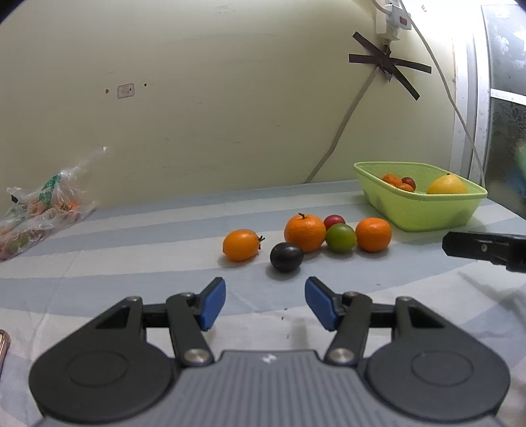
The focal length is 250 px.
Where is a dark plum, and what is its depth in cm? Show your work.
Position in the image: (286, 257)
Edge pixels: (271, 250), (300, 265)
Size in the image = sqrt((300 - 271)**2 + (265 - 250)**2) = 33 px
True size ~ 2.9 cm
Depth = focal length * true size / size in the image = 250 * 2.9 / 33 = 22.0 cm
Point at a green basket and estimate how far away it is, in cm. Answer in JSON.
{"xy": [424, 210], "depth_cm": 24.2}
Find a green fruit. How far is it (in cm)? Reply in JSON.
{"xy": [341, 237], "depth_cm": 23.1}
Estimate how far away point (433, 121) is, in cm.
46.9
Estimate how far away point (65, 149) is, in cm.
34.4
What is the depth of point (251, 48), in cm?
34.7
